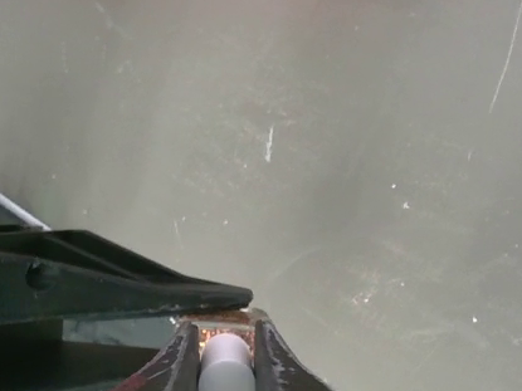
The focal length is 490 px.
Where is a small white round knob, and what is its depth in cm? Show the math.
Position in the image: (225, 368)
Opposite edges: (200, 374), (253, 374)
Size in pixels = 253 - 200 = 53 px
Actual size ~ 1.4 cm
Distance = focal length * actual size / size in pixels = 490 * 1.4 / 53 = 12.9 cm
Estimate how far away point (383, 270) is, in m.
0.37
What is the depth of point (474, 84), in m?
0.33
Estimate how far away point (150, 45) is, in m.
0.43
